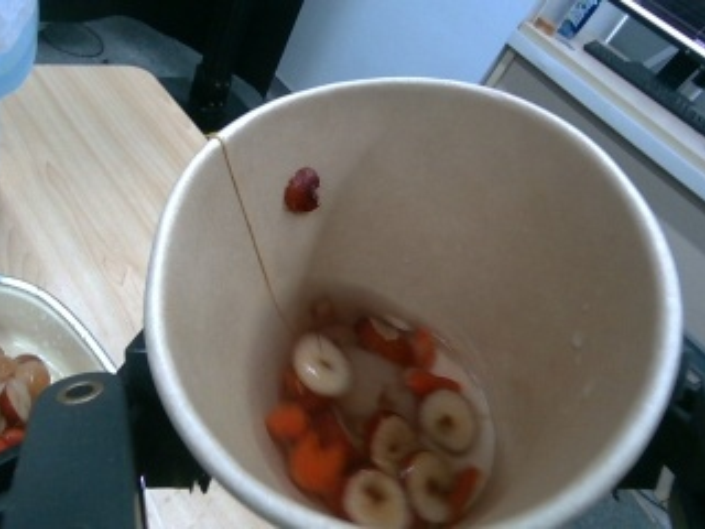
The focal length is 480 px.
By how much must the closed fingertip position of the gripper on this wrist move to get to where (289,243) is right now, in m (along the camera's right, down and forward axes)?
(-0.022, -0.012, 0.006)

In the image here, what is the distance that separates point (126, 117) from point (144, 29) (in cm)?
143.4

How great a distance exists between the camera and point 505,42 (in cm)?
131.4

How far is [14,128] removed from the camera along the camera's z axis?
17.96 inches

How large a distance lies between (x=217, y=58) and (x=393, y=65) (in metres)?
0.580

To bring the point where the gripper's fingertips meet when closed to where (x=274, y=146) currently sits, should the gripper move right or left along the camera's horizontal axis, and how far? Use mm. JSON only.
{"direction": "left", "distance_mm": 22}

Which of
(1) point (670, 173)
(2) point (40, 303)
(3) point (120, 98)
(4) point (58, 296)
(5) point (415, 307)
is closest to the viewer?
(5) point (415, 307)

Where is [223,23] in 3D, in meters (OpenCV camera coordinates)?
(-0.406, -0.760, 1.491)

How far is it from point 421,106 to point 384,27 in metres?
1.610

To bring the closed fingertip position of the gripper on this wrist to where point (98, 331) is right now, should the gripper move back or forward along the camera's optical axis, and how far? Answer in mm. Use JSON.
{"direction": "forward", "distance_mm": 249}

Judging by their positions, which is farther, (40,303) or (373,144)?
(40,303)

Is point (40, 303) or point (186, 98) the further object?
point (186, 98)

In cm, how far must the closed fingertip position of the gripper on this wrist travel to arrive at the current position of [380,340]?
3.8

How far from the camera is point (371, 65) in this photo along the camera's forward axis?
160.6 centimetres

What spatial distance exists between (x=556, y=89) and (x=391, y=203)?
4.307ft

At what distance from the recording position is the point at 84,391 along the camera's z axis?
2.67 inches

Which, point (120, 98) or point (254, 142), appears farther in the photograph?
point (120, 98)

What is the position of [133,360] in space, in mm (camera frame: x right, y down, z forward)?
(-35, 15, 75)

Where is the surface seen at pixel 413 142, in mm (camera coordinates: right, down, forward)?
(14, -28, 108)

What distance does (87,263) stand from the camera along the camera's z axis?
396 mm

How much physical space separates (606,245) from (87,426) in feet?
0.276

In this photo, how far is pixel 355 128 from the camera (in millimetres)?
104

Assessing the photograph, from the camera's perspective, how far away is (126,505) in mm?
49

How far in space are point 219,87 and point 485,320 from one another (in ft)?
5.594

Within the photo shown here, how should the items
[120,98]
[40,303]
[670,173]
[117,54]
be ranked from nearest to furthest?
[40,303]
[120,98]
[670,173]
[117,54]

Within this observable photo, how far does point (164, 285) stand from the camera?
7.3cm

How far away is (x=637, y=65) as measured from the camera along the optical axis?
1.441m
